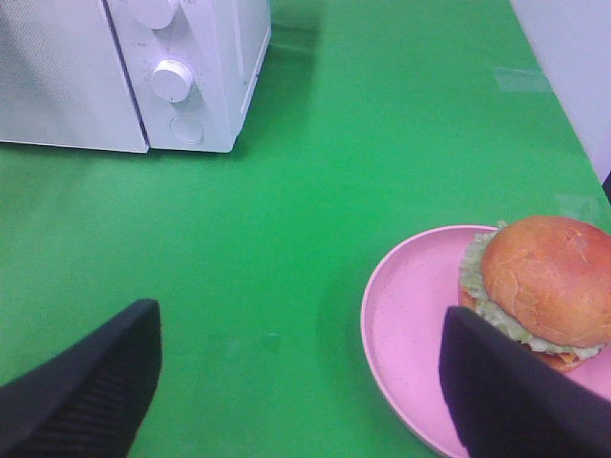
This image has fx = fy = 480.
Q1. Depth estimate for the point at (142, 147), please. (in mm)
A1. 529 mm.

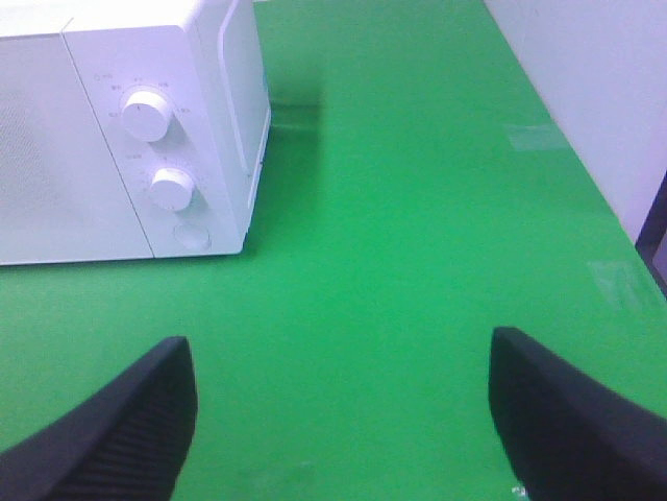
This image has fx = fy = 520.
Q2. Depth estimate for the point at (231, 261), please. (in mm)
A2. 551 mm.

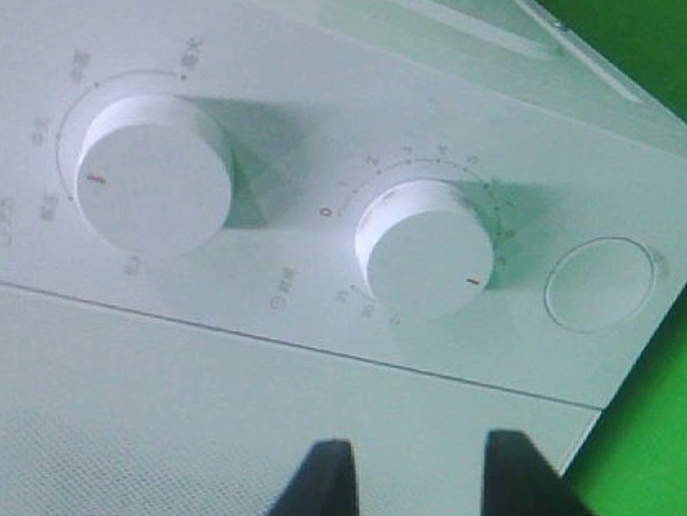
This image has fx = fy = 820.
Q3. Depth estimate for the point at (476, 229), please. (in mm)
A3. 217 mm.

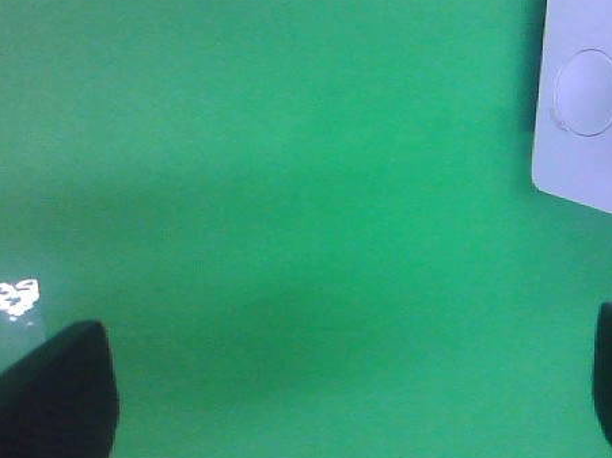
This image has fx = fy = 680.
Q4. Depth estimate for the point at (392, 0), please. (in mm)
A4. 264 mm.

